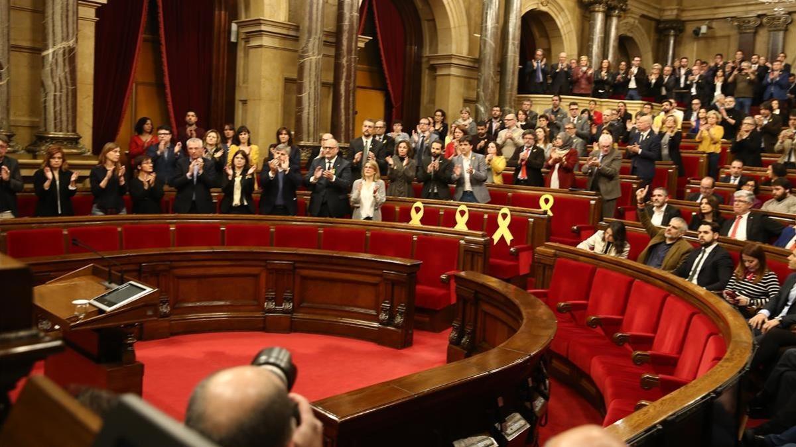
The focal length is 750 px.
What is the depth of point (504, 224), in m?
6.945
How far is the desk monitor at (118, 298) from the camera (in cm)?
378.3
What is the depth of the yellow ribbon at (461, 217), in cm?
693.8
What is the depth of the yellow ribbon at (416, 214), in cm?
730.5
